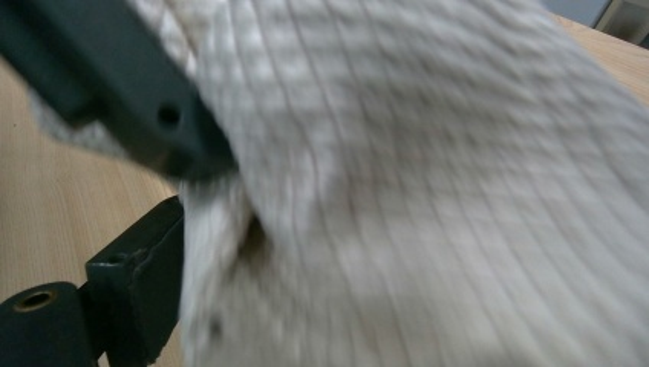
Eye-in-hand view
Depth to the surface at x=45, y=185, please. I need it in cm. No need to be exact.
23
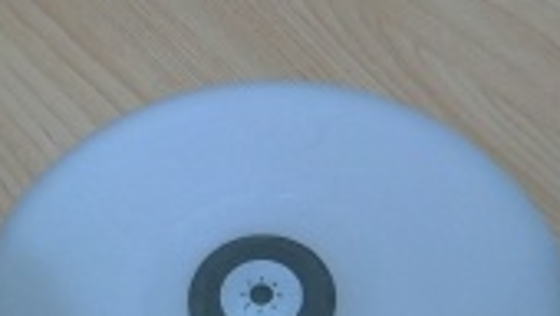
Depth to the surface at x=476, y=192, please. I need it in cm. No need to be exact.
8
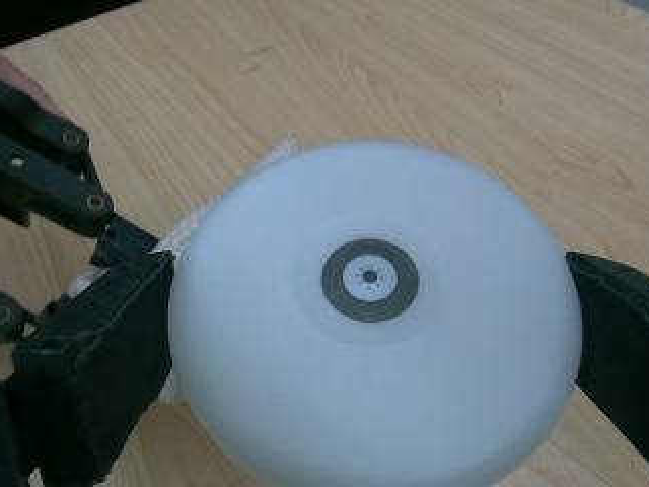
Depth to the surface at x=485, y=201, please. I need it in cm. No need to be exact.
9
